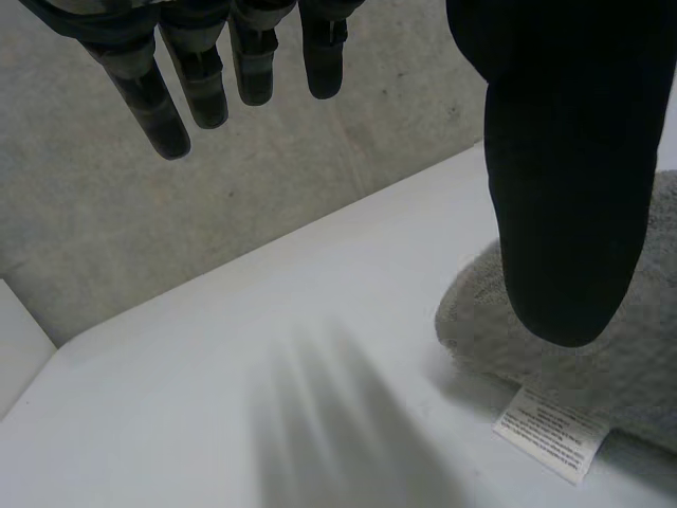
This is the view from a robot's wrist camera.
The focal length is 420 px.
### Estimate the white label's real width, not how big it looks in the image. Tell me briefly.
The white label: about 4.2 cm.

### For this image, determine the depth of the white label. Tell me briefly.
About 18.8 cm from the camera.

